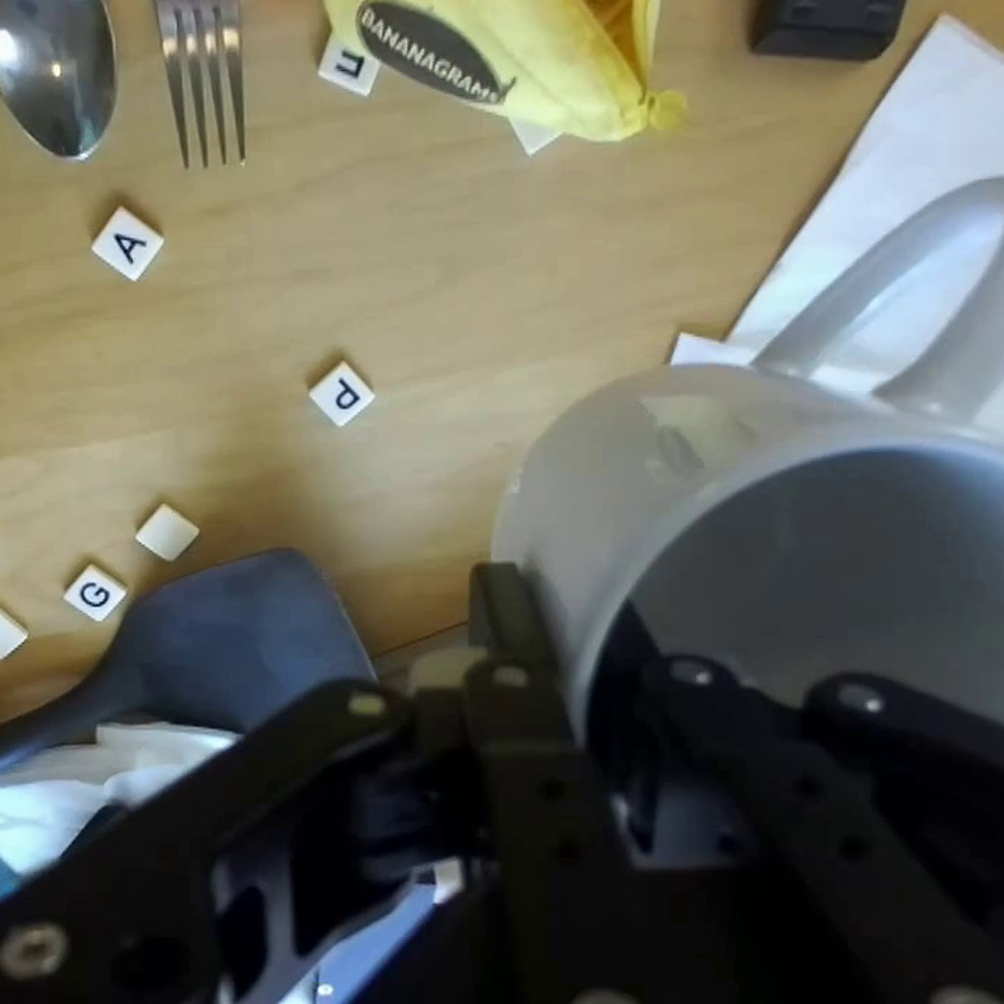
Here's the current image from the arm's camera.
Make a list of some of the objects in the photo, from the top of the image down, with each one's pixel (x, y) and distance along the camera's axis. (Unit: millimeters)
1. yellow fabric pouch: [580, 69], 309 mm
2. white letter tile: [126, 243], 361 mm
3. white letter tile: [342, 393], 391 mm
4. white letter tile: [166, 533], 411 mm
5. white letter tile: [95, 593], 419 mm

